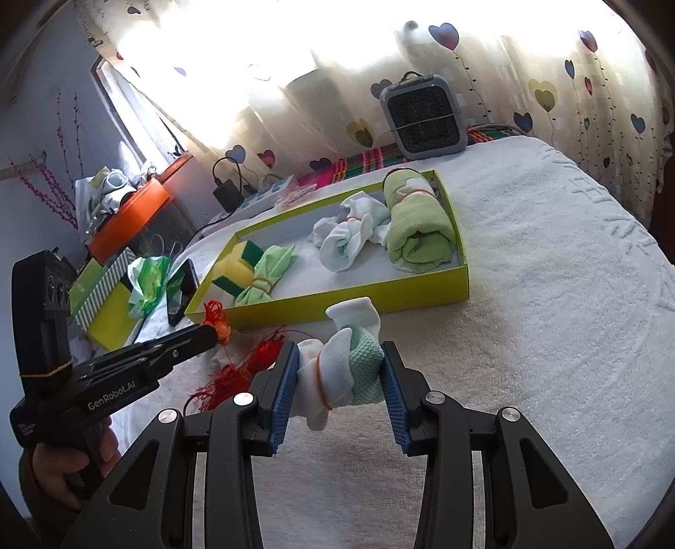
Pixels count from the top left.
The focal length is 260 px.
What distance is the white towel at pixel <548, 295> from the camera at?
13.2 cm
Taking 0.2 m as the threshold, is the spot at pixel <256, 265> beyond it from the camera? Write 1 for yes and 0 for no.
1
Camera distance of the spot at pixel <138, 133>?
52.3 cm
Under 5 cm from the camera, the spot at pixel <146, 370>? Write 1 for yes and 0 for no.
0
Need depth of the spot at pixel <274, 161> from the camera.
54.9 cm
